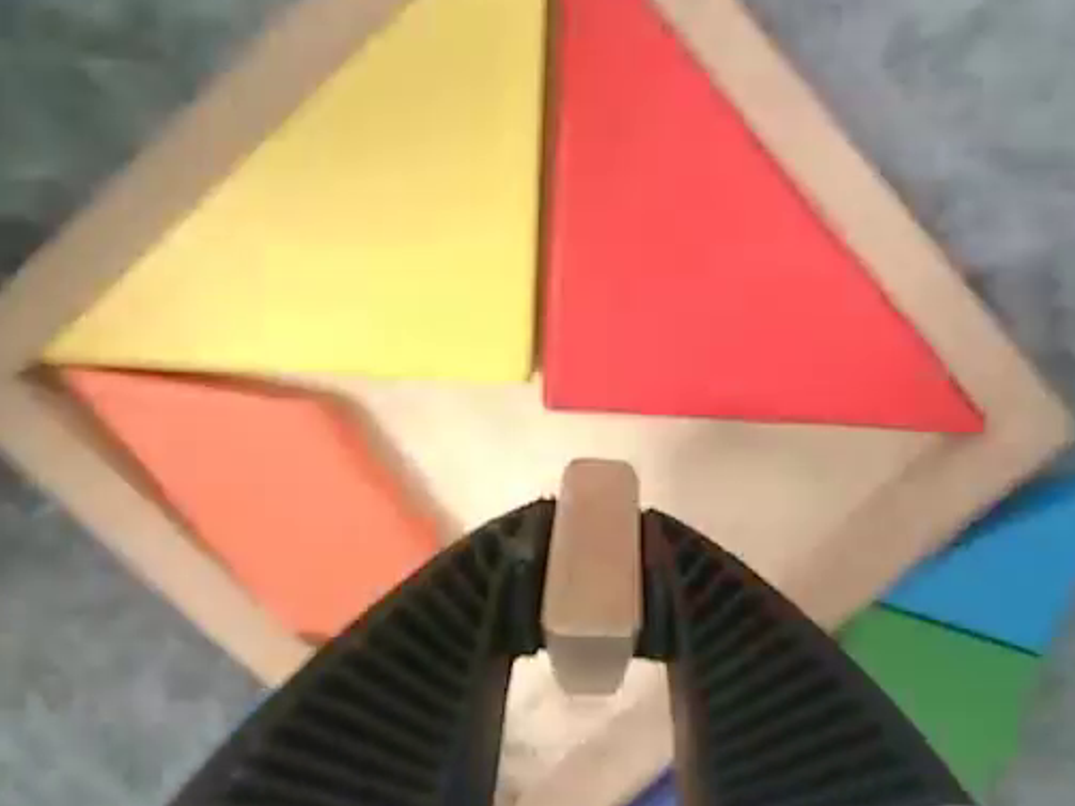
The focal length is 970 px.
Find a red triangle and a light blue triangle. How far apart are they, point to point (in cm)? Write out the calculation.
Red triangle: pixel (706, 296), depth ≈ 14.2 cm
Light blue triangle: pixel (1005, 584), depth ≈ 16.1 cm
Gap across the image ≈ 6.9 cm
Depth gap = 16.1 − 14.2 = 1.9 cm
Straight-line distance = √(gap across the image² + depth gap²) = √(6.9² + 1.9²) = 7.2 cm
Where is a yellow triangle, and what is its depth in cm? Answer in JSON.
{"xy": [368, 246], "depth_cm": 13.7}
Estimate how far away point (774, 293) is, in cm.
14.3
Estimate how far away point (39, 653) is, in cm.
15.7
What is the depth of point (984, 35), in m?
0.148
